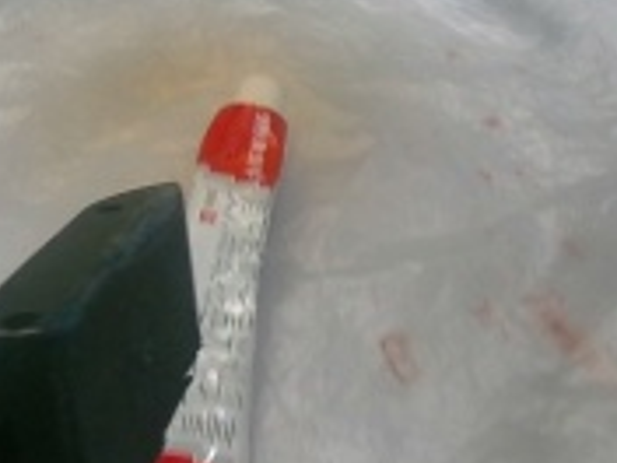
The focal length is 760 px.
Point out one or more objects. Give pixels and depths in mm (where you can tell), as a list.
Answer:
- crumpled clear plastic bag (583, 128)
- red-and-white tube (219, 317): 177 mm

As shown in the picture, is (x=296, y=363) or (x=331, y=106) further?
(x=331, y=106)

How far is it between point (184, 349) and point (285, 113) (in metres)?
0.143

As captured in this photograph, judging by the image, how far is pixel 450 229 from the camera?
0.210 m

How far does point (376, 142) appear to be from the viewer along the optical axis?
0.234 m

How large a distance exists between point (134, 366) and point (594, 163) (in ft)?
0.600

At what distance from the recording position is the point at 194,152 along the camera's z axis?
0.223 meters

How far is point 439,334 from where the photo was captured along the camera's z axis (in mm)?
185

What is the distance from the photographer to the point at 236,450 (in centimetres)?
15.6

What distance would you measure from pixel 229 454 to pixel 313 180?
8.9 centimetres

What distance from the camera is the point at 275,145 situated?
0.210 meters

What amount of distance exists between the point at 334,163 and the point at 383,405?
81 mm

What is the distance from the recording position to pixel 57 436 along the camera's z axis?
0.077m

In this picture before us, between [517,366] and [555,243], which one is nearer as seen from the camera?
[517,366]

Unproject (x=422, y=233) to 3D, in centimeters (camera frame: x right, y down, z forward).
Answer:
(3.2, 0.1, 20.9)

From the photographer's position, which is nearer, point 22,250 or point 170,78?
point 22,250

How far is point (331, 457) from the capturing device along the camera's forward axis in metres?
0.161

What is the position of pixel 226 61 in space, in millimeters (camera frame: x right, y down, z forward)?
(-25, -54, 255)
